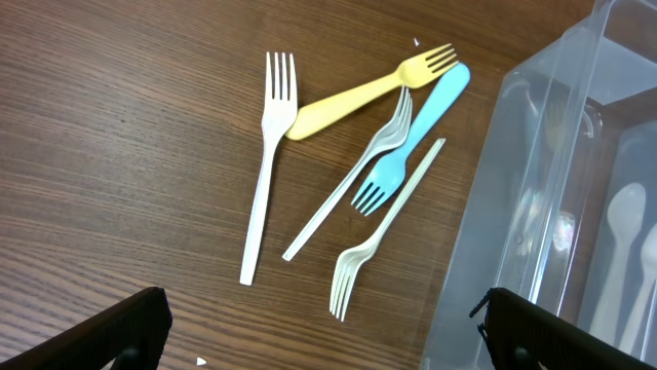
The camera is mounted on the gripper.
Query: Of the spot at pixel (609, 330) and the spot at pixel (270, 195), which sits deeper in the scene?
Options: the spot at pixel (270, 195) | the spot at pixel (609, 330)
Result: the spot at pixel (609, 330)
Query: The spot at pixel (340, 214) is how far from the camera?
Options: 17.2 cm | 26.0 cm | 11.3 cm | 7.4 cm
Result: 26.0 cm
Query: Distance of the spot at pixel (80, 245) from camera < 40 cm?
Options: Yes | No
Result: Yes
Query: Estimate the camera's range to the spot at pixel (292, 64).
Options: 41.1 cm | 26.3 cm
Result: 26.3 cm
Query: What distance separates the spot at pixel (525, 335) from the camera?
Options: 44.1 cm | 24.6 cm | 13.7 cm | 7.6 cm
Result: 7.6 cm
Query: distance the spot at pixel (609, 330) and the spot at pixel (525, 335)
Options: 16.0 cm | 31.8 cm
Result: 31.8 cm
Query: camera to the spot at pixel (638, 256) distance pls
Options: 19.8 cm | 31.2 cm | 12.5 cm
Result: 31.2 cm
